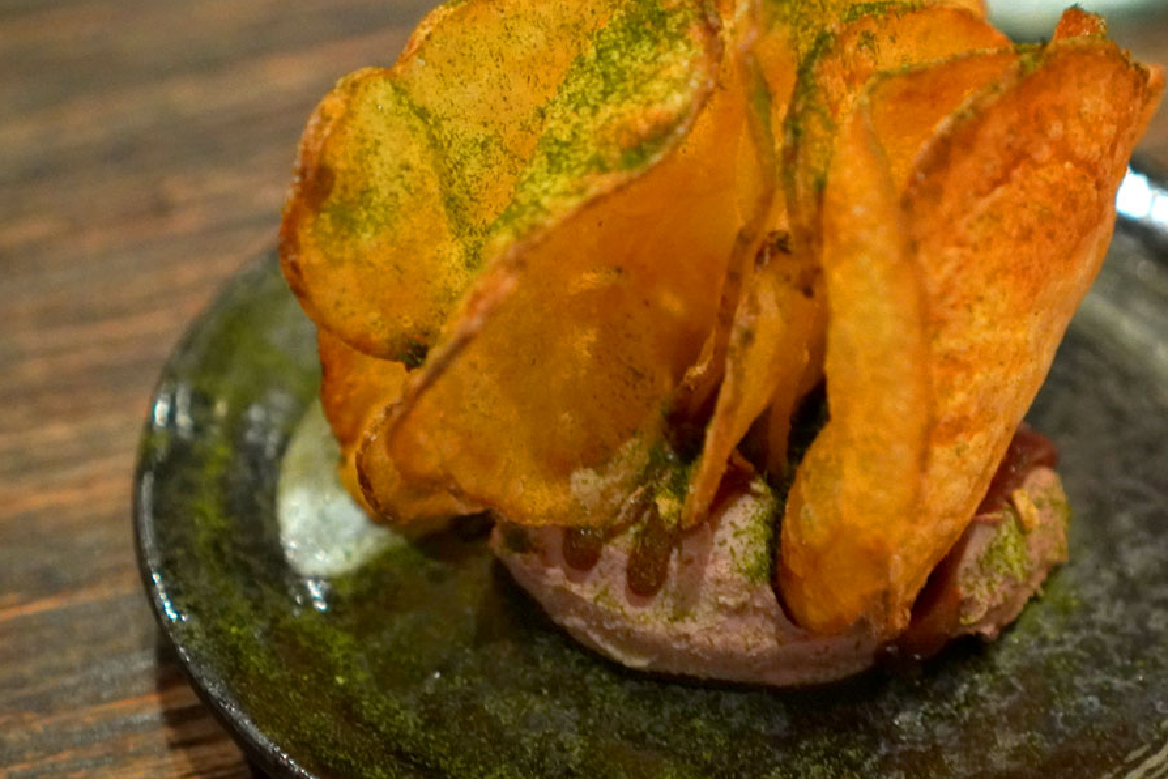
Looking at this picture, how long is the large curved potato chip located at (975, 294)?
Options: 6 centimeters | 1 centimeter | 3 centimeters
Answer: 6 centimeters
please estimate depth for the glossy sauce droplet located at (649, 556)
Options: 21 centimeters | 40 centimeters
Answer: 21 centimeters
What would a ruler say the pink liver mousse mound is, lengthwise?
Options: 6 centimeters | 8 centimeters
Answer: 6 centimeters
